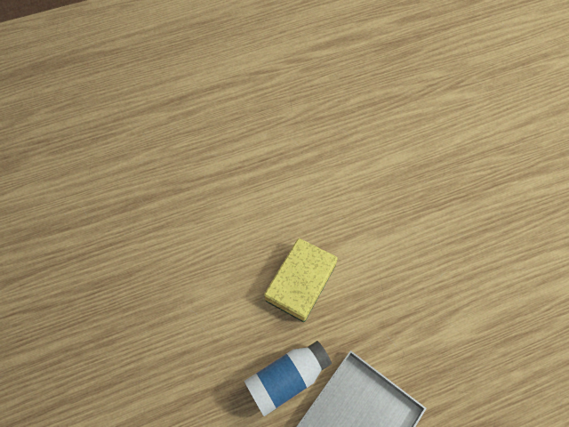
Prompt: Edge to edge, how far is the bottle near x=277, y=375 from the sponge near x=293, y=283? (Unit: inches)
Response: 1.2in.

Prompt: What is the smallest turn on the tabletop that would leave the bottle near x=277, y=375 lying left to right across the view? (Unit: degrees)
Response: 32°.

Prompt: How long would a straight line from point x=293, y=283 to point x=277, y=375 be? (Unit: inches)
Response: 4.3in.

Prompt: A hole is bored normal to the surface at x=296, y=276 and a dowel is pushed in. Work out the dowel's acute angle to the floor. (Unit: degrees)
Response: 90°.

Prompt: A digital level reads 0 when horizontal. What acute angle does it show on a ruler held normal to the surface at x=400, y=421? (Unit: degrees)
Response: 90°.

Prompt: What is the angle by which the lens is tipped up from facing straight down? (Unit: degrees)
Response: 27°.

